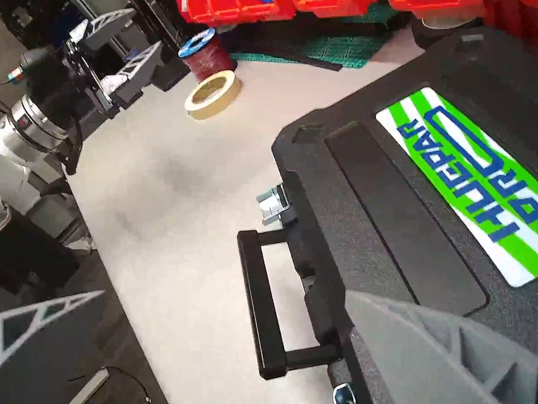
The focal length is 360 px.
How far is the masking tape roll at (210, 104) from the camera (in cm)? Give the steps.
Actual span ≈ 11.1 cm
Edges: (188, 114), (235, 77)
Span in the image = √((235 − 188)² + (114 − 77)²) = 60 px
Distance from the camera = focal length × actual span / span in the image = 360 × 11.1 / 60 = 66.6 cm
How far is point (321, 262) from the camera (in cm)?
21.2
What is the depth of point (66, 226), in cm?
267.9
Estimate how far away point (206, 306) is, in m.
0.377
